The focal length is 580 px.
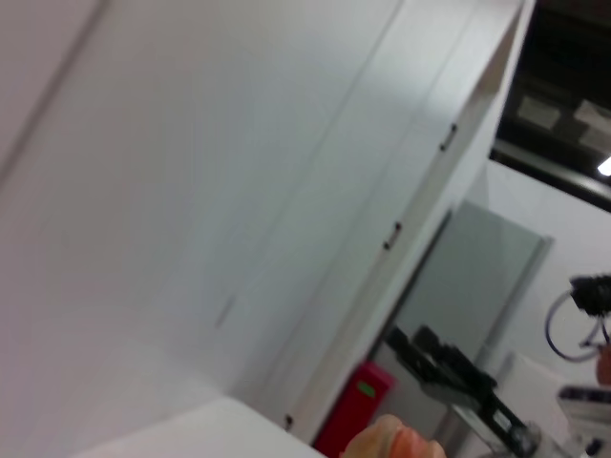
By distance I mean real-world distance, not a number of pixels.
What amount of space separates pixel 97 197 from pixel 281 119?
0.233 meters

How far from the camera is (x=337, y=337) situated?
1.300 metres

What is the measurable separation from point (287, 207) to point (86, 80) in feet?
1.231

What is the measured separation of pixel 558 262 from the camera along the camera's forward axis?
280.6 centimetres

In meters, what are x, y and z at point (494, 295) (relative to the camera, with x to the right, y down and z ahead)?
(0.846, 0.278, 2.542)

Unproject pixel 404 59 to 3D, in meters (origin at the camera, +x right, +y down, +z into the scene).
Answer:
(0.143, -0.234, 0.794)

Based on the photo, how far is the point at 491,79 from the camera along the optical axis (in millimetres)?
1333

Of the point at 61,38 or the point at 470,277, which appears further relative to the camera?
the point at 470,277

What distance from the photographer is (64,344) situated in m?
0.409

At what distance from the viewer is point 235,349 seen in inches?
29.53

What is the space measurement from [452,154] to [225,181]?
97.9cm

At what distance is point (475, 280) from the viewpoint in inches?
99.84

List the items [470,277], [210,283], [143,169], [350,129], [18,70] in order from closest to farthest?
[18,70] < [143,169] < [210,283] < [350,129] < [470,277]

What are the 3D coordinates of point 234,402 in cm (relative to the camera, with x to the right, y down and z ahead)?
(-9.2, 24.4, 83.2)

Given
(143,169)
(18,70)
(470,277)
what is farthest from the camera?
(470,277)

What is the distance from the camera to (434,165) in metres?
1.382

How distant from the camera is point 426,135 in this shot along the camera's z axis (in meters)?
1.090

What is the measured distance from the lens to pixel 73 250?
37.7 centimetres

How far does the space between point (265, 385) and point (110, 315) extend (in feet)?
1.783

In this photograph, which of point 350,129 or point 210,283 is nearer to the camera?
point 210,283

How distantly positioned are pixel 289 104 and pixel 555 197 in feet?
8.714

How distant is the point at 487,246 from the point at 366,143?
1884 millimetres

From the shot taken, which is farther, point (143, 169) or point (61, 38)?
point (143, 169)
